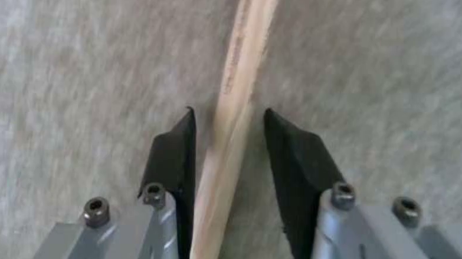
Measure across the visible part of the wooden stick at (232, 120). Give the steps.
Actual size ≈ 1.6 cm
Endpoints: (213, 116), (249, 125)
Size in pixels = √((249 − 213)² + (125 − 116)²) = 37 px
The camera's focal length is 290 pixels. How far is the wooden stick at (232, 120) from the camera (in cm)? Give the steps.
Distance from the camera = focal length × actual size ÷ size in pixels = 290 × 1.6 ÷ 37 = 12.5 cm
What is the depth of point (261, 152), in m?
0.126
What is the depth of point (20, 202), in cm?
15.1
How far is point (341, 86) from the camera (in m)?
0.119
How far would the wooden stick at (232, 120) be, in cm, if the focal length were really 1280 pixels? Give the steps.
Distance from the camera = focal length × actual size ÷ size in pixels = 1280 × 1.6 ÷ 37 = 55.4 cm
